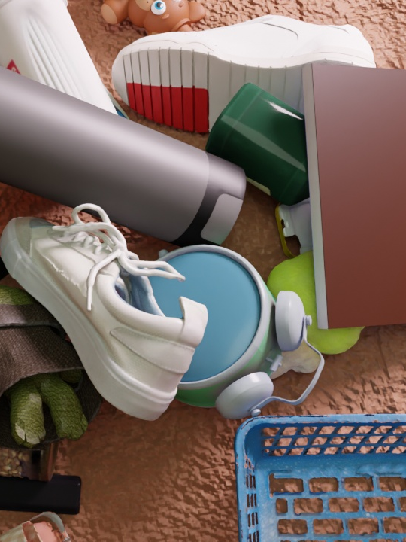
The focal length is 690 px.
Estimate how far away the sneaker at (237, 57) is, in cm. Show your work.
Edge pixels: (117, 93), (372, 48)
Physical span across the line of sight ≈ 24.5 cm
Apparent span = √((372 - 117)² + (93 - 48)²) = 259 px
Depth = focal length · physical span / apparent span = 690 · 24.5 / 259 = 65.3 cm
